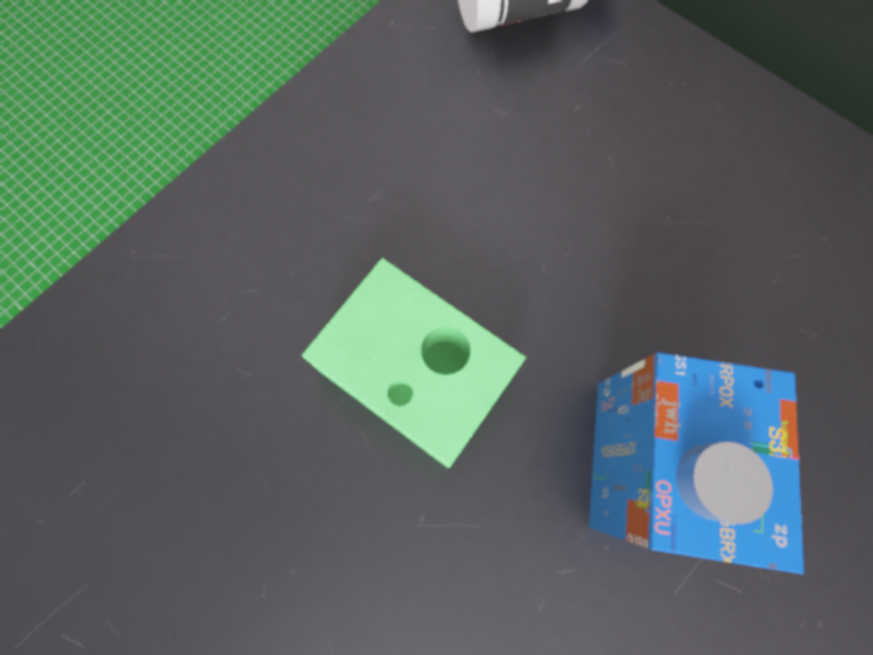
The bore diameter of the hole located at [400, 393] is 0.013 m.
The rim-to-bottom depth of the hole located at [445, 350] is 0.031 m.
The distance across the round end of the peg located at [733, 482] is 0.029 m.
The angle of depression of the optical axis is 74 deg.
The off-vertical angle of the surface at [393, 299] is 90 deg.
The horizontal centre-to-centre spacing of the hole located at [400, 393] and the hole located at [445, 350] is 0.031 m.
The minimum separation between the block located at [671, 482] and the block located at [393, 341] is 0.049 m.
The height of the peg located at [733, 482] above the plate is 0.014 m.
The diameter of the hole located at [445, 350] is 0.025 m.
